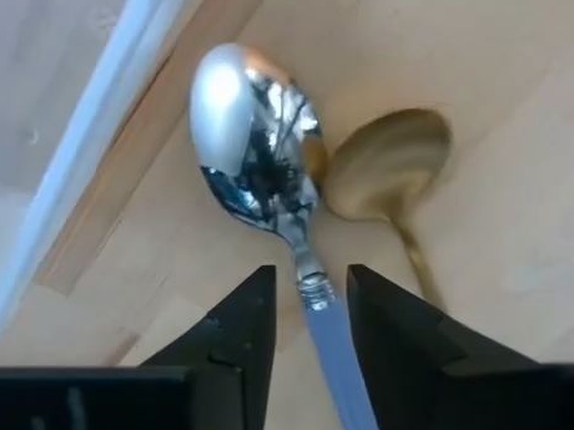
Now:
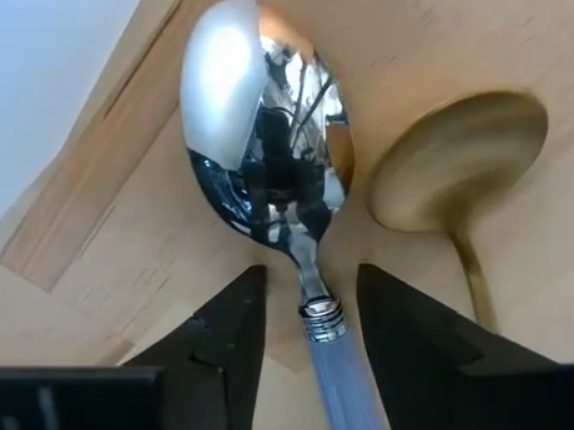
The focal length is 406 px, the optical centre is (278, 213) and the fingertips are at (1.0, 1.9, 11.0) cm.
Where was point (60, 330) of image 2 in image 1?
[76, 330]
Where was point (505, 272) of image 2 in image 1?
[439, 249]
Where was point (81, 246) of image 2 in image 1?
[95, 253]
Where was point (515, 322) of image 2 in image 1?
[453, 290]
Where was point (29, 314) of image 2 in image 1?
[50, 318]
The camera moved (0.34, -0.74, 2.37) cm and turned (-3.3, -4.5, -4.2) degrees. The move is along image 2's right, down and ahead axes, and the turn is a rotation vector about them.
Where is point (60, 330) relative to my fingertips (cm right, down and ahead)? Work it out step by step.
Match in image 1: (76, 330)
Lens distortion: small
Corrected for the turn = (76, 330) rotated by (3.3, 4.5, 4.2) degrees = (110, 288)
Disparity in x = 110 - 60 = 50 px
Pixels from centre = 110 - 278 = -168 px
Depth = (focal length * move right - pixels from centre * move ahead) / disparity = (406 * 0.34 - (-168) * 2.37) / 50 = (138.04 - (-398.16)) / 50 = 536.2 / 50 = 10.7 cm
Right of the camera = (x - centre x) * depth / focal length = (60 - 278) * 10.7 / 406 = -5.7 cm
Down from the camera = (y - centre y) * depth / focal length = (330 - 213) * 10.7 / 406 = 3.1 cm
From the fingertips = (right, down, depth) - fingertips = (-5.7, 3.1, 10.7) - (1.0, 1.9, 11.0) = (-6.7, 1.2, -0.3) cm
Between the fingers? no
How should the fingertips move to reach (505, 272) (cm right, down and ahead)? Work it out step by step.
Match in image 1: (439, 249)
Lens distortion: small
Corrected for the turn = (439, 249) rotated by (3.3, 4.5, 4.2) degrees = (474, 240)
Disparity in y = 240 - 272 = -32 px
Pixels from centre = 240 - 213 = 27 px
Depth = (focal length * move down - pixels from centre * move ahead) / disparity = (406 * (-0.74) - 27 * 2.37) / (-32) = (-300.44 - 63.99) / (-32) = -364.43 / (-32) = 11.4 cm
Right of the camera = (x - centre x) * depth / focal length = (505 - 278) * 11.4 / 406 = 6.4 cm
Down from the camera = (y - centre y) * depth / focal length = (272 - 213) * 11.4 / 406 = 1.7 cm
From the fingertips = (right, down, depth) - fingertips = (6.4, 1.7, 11.4) - (1.0, 1.9, 11.0) = (5.4, -0.2, 0.4) cm
Between the fingers? no
